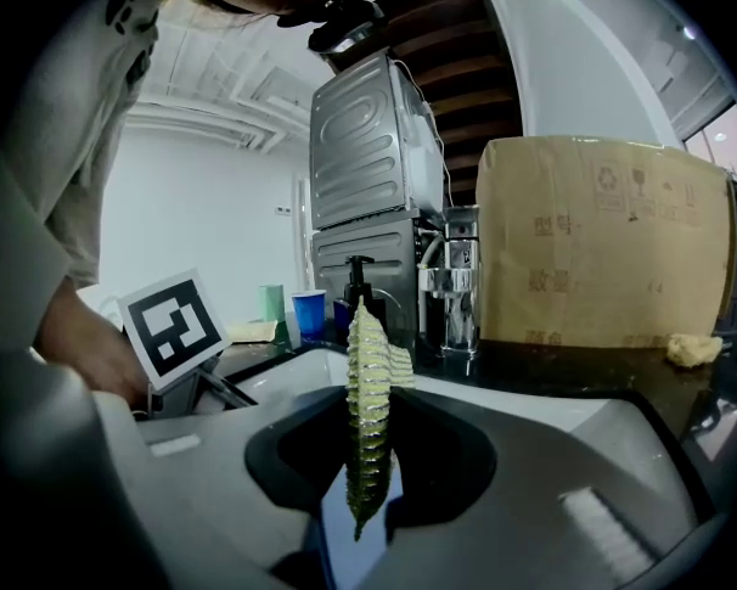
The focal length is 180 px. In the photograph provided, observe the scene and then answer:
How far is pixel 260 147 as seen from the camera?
165.5cm

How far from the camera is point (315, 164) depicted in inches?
28.66

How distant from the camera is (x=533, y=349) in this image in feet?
0.645

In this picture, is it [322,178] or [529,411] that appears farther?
[322,178]

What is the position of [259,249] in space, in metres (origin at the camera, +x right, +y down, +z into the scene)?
(-1.250, -0.515, 1.918)

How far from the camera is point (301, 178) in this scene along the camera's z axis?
7.299ft

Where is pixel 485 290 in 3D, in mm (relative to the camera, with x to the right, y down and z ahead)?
(178, -8, 250)

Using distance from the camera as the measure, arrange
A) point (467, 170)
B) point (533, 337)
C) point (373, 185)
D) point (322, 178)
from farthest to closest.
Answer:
point (467, 170) > point (322, 178) > point (373, 185) > point (533, 337)

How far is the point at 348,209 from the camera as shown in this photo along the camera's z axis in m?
0.663

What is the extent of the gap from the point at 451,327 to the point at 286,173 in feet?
8.982

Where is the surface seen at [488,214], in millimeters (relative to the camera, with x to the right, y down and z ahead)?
(176, -120, 229)

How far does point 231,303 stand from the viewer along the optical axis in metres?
1.695

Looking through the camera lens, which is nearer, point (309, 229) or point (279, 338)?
point (279, 338)

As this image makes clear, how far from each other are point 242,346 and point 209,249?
190.5 centimetres

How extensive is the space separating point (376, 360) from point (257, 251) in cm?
227.9

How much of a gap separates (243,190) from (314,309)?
2.231 metres

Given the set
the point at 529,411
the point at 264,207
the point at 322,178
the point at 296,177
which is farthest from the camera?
the point at 296,177

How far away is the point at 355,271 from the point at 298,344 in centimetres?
15.4

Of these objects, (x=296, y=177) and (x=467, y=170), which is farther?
(x=296, y=177)

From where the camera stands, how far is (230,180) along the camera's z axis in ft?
5.093

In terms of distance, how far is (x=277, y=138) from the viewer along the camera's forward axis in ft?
5.080

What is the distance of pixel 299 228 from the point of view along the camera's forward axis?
229.5 centimetres

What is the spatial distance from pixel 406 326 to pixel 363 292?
369mm
